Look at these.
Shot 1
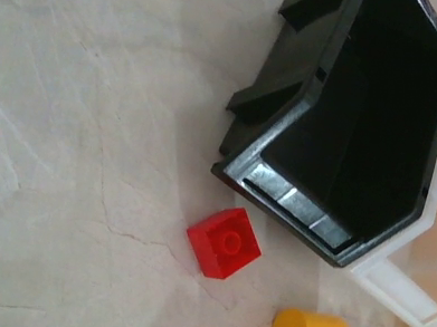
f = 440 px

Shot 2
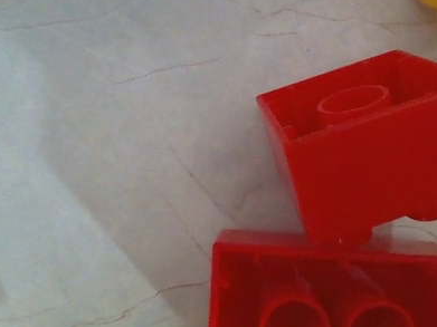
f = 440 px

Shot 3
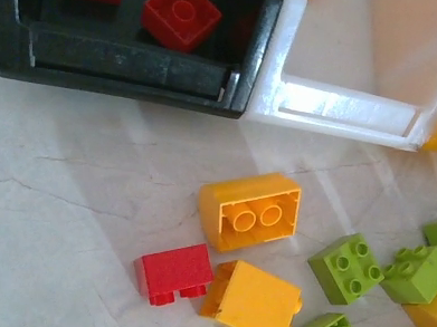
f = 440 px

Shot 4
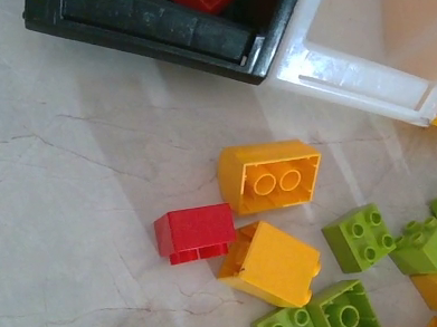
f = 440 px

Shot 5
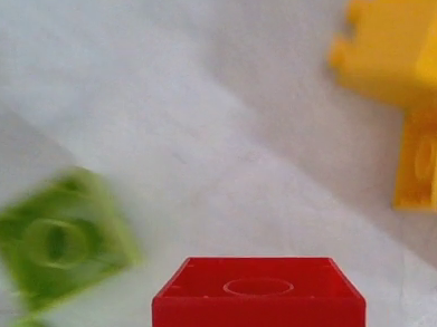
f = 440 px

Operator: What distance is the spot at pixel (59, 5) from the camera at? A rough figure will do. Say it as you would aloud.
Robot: Fifteen centimetres.
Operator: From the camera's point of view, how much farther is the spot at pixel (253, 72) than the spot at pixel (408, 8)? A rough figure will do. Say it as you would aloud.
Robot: Three centimetres.
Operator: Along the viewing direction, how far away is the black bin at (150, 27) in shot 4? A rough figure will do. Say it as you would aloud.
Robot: Twenty-two centimetres.
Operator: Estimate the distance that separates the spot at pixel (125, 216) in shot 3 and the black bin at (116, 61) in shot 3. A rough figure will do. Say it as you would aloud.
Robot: Eight centimetres.
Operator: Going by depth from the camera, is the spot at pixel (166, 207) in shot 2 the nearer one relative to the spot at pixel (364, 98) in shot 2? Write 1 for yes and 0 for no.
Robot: 0
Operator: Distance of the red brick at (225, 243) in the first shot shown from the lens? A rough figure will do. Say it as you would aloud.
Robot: Twenty-five centimetres.
